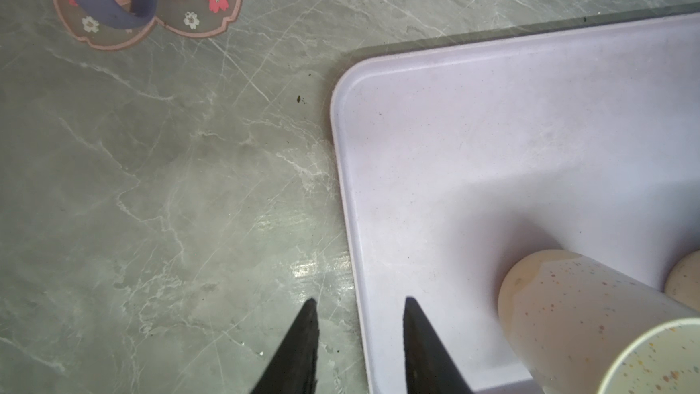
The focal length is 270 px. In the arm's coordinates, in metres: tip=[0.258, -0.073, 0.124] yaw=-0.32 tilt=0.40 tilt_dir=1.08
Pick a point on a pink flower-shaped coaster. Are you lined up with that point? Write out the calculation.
Pink flower-shaped coaster: at (200, 1)
Going straight down, the gripper lands at: (348, 224)
Offset right in the picture ≈ -0.100 m
Offset up in the picture ≈ 0.145 m
Picture right, in the arm's axes = (cos(yaw), sin(yaw)) = (cos(-0.32), sin(-0.32)) = (0.949, -0.315)
Picture up, in the arm's axes = (-sin(yaw), cos(yaw)) = (0.315, 0.949)
Move = offset right × picture right + offset up × picture up = -0.100 × (0.949, -0.315) + 0.145 × (0.315, 0.949) = (-0.049, 0.169) m
Target = tip + move = (0.258, -0.073) + (-0.049, 0.169) = (0.209, 0.096) m
Distance to move = √((-0.049)² + 0.169²) = 0.176 m
Lined up (within 0.02 m)? 0.176 ≥ 0.02, so no
